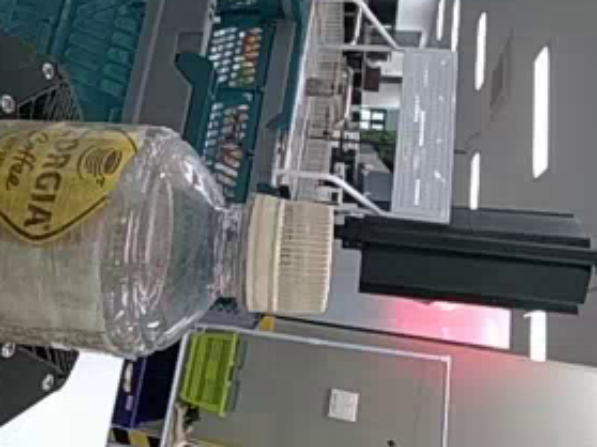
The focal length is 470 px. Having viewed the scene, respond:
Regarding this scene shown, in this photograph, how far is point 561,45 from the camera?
4.44 meters

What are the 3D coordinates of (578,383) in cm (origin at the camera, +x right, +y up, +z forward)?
(120.0, -69.2, 210.4)

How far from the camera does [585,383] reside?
6.896ft

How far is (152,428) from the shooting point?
216.1 cm

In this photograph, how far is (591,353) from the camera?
10.472ft

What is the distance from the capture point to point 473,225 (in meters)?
1.63

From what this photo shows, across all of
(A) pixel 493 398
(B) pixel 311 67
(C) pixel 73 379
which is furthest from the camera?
(A) pixel 493 398

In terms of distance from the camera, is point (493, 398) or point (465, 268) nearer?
point (465, 268)

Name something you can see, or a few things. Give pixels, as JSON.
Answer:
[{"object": "yellow diamond badge", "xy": [48, 182]}]

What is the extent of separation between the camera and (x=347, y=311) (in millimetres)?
2322

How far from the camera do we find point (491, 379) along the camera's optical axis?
214.0 centimetres

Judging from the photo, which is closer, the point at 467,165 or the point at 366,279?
the point at 366,279

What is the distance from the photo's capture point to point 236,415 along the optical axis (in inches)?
86.98

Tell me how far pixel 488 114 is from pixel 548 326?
11.660ft

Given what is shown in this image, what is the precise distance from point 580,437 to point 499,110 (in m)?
4.87

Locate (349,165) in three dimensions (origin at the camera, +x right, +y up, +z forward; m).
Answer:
(1.088, 1.261, 10.286)

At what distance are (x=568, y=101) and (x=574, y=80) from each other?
0.18 metres

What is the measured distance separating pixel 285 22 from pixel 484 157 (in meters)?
6.38
